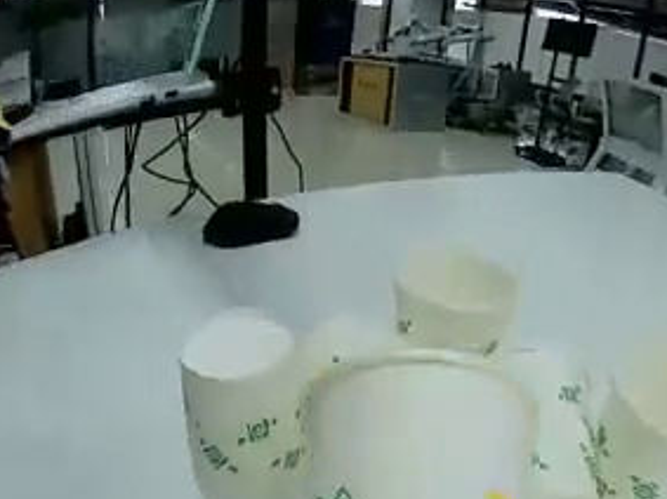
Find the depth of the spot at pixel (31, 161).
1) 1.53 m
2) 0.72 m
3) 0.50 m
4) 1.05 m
1
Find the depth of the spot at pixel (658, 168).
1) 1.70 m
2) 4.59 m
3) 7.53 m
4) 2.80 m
1
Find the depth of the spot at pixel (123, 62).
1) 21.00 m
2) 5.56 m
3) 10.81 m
2
